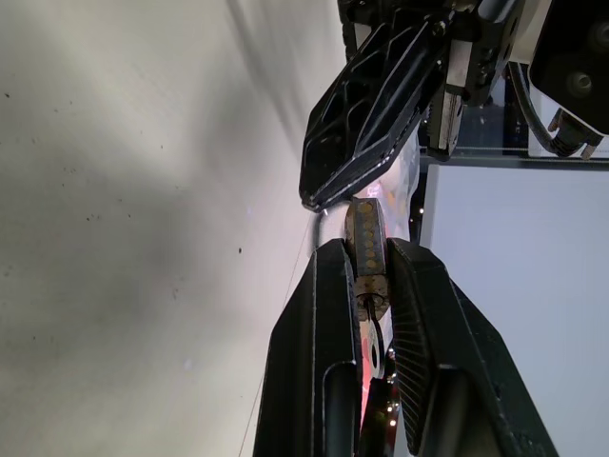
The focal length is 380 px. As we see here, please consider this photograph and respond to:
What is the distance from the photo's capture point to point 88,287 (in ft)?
0.340

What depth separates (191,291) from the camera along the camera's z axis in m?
0.148

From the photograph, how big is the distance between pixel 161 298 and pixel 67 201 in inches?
1.92

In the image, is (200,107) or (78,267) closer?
(78,267)

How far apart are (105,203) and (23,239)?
0.025 metres

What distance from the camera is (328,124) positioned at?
0.104 metres

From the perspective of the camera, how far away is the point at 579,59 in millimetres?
114

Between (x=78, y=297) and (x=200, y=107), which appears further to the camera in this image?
(x=200, y=107)

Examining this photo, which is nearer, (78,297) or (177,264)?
(78,297)

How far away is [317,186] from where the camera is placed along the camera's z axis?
0.325 feet

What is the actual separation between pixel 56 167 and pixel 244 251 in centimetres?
10.6

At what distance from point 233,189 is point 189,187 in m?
0.033

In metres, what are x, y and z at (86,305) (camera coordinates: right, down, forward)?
(-0.059, 0.021, 0.103)

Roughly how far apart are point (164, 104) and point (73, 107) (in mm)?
36

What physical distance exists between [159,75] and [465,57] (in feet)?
0.321

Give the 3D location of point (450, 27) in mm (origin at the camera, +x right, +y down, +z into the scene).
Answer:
(44, -58, 107)

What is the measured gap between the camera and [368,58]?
0.352 feet

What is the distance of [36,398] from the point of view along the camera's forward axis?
9.2 centimetres

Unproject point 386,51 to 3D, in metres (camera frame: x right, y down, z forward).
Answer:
(0.025, -0.050, 0.105)

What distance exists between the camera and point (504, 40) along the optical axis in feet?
0.349

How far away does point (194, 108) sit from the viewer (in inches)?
5.73
